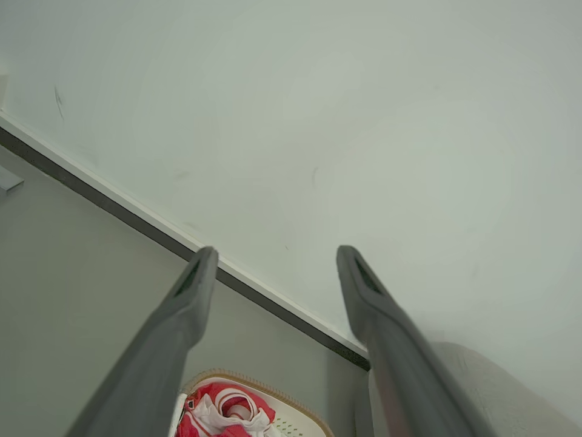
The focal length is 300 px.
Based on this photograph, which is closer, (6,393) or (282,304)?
(6,393)

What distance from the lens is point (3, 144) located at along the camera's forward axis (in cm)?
57.7

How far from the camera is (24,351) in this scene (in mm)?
394

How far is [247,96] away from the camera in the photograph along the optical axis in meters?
0.519

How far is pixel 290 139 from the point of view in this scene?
55.5cm

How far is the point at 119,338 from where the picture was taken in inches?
19.52

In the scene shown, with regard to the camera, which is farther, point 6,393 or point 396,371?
point 6,393

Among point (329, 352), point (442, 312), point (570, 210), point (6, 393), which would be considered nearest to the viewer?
point (6, 393)

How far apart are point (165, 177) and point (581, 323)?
1.048 metres

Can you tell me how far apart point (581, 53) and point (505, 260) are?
1.301ft

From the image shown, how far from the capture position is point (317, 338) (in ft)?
2.713

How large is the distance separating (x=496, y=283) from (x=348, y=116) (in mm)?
516

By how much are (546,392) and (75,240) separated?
4.393ft

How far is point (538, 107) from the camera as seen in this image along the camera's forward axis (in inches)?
19.69

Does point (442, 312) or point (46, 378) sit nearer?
point (46, 378)

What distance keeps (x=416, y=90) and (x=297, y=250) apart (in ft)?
1.269

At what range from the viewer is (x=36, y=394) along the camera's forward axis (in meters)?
0.371

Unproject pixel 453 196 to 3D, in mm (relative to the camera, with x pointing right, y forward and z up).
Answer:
(313, 591, 41)

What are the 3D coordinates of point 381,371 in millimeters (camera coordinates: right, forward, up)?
(22, 71, -37)

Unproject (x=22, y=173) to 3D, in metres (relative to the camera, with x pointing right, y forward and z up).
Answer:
(-0.566, 0.573, 0.096)

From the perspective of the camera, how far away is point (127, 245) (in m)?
0.636

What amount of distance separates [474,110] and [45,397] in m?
0.798

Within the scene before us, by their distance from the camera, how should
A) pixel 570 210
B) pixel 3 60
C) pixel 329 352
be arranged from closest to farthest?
pixel 3 60, pixel 570 210, pixel 329 352
